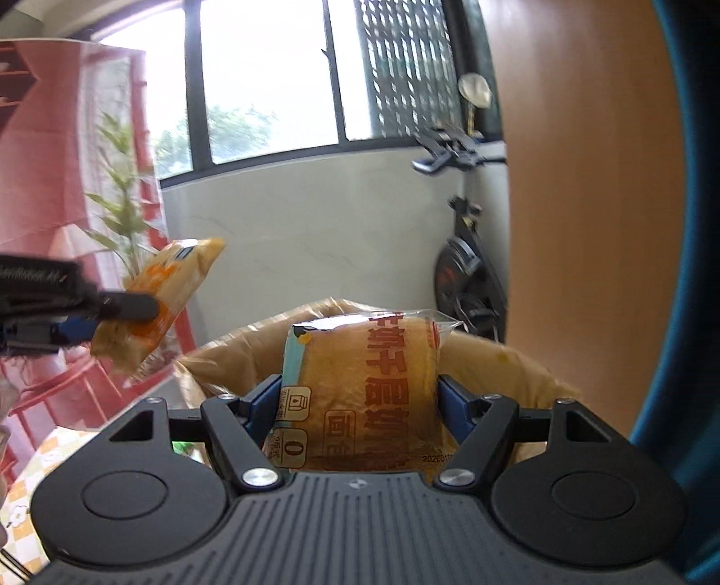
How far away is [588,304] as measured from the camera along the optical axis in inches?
12.78

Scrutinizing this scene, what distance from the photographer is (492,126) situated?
1.446m

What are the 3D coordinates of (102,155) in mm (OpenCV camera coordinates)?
(-948, -543, 890)

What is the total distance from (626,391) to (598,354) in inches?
2.31

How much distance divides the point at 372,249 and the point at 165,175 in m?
1.164

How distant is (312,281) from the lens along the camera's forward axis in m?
1.619

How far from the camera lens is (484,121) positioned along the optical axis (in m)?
1.476

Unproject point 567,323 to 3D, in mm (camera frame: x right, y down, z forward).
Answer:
(267, 28, 369)

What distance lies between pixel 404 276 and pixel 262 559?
5.449 feet

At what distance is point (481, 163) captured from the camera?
1145mm

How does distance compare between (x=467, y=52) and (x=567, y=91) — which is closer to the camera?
(x=567, y=91)

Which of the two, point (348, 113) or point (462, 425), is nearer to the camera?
point (462, 425)

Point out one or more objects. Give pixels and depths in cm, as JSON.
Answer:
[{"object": "wooden panel", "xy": [585, 180], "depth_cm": 28.4}, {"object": "cardboard box", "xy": [495, 356], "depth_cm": 23.9}]

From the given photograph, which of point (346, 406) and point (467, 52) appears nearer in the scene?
point (346, 406)

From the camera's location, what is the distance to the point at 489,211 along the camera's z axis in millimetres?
1414

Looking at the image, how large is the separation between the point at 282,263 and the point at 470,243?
0.861 meters

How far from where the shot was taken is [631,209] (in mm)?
232

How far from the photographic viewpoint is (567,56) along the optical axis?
0.233m
